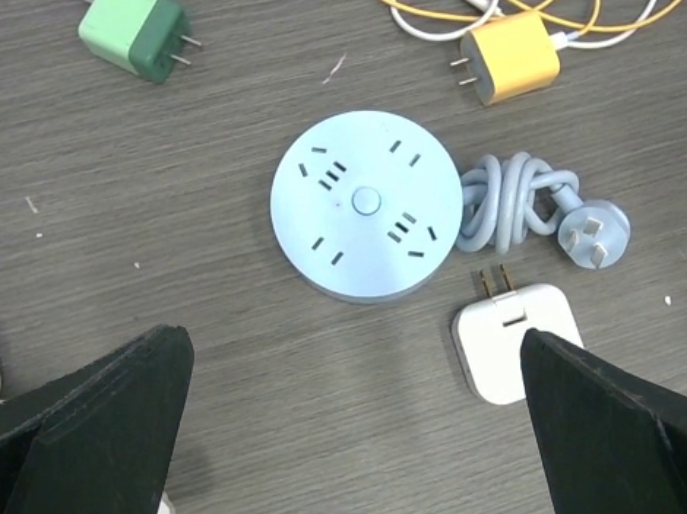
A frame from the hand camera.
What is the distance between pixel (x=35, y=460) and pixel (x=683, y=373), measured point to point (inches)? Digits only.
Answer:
14
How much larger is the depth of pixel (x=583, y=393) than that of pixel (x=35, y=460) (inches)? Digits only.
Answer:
1
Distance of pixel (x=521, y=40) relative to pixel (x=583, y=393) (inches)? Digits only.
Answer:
10
